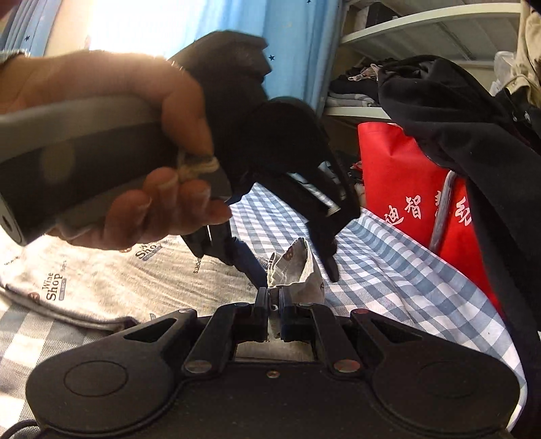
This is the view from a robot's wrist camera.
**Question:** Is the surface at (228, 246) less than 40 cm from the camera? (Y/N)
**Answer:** Y.

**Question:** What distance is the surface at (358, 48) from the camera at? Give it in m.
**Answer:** 1.126

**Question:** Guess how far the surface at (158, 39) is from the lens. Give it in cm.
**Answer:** 97.0

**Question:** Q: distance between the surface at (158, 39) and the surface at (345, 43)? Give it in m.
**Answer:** 1.039

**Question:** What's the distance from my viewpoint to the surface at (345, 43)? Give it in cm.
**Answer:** 109.5

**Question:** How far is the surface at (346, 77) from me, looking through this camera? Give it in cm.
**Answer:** 114.3

